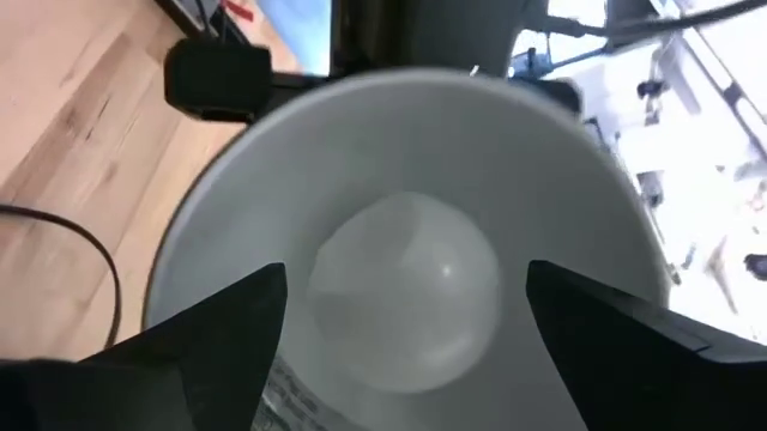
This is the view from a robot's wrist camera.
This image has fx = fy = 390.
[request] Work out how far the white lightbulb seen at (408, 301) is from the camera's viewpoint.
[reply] ~13.9 centimeters
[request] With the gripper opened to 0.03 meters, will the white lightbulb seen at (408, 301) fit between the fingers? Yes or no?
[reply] no
